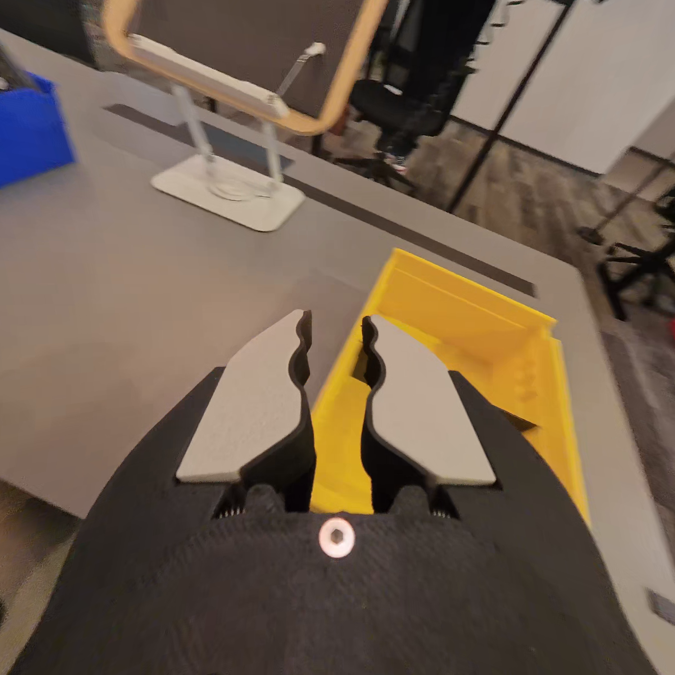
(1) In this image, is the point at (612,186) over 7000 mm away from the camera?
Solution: no
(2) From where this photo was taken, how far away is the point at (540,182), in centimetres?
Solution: Maybe 317.6 cm.
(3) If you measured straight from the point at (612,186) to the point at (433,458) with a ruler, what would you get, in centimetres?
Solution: They're about 542.7 cm apart.
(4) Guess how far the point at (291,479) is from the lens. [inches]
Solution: Roughly 2.9 in from the viewpoint.
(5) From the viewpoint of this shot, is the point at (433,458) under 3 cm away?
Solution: no
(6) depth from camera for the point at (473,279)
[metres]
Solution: Around 0.548 m.
